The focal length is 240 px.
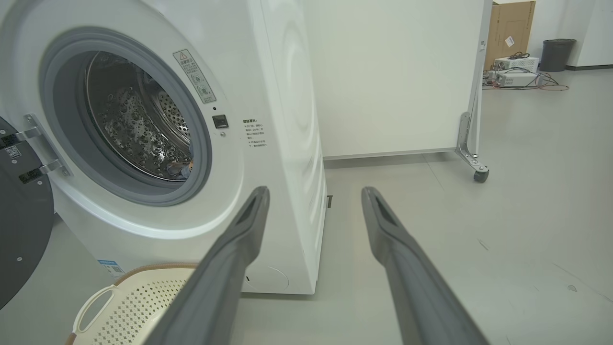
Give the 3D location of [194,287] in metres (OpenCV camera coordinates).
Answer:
(-0.032, 0.028, 0.067)

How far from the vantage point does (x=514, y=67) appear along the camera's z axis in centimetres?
205.6

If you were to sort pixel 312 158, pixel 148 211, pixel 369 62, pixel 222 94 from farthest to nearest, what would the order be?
pixel 369 62, pixel 312 158, pixel 148 211, pixel 222 94

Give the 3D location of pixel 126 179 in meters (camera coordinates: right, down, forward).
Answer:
(-0.402, -0.023, 0.516)

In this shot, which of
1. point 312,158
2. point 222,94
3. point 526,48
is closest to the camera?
point 222,94

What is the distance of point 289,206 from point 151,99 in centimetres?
58.9

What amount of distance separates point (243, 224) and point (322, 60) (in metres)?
0.904

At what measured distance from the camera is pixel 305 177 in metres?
0.543

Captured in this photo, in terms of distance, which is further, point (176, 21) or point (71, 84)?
point (71, 84)

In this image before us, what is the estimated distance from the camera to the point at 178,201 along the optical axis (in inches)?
18.93

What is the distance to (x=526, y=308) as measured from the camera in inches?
19.50

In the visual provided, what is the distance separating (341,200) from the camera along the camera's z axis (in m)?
0.943

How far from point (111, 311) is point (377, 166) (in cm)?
106.3

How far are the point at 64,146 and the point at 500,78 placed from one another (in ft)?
9.331

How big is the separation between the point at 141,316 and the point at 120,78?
0.616 metres

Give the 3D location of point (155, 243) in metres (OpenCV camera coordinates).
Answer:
(-0.352, 0.125, 0.541)

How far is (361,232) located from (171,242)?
0.551 metres

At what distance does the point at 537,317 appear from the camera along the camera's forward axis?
475mm

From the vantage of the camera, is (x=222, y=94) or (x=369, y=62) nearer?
(x=222, y=94)

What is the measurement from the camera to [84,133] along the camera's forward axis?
0.475 meters

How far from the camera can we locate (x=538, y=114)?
1393 mm

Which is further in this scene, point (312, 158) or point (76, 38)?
point (312, 158)

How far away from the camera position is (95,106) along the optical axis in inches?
19.88
